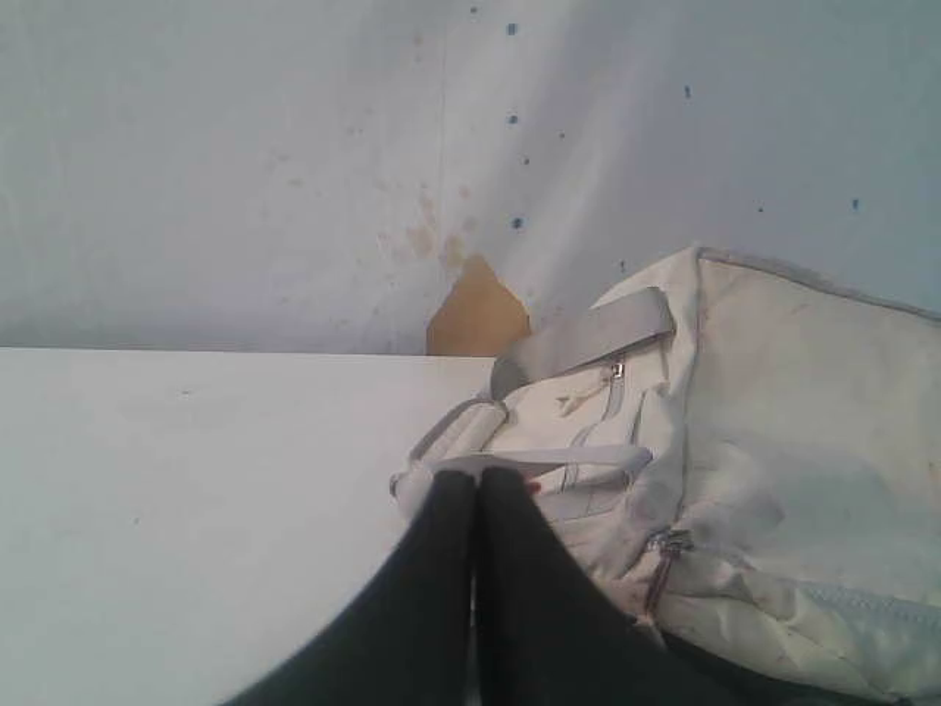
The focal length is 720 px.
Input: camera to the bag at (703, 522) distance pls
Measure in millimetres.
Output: about 330 millimetres
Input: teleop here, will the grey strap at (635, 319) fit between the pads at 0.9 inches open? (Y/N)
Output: N
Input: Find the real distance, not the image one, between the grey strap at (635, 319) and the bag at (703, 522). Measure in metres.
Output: about 0.236 metres
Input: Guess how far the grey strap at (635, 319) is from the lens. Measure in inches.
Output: about 21.5 inches
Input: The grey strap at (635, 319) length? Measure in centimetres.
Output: about 15.8 centimetres
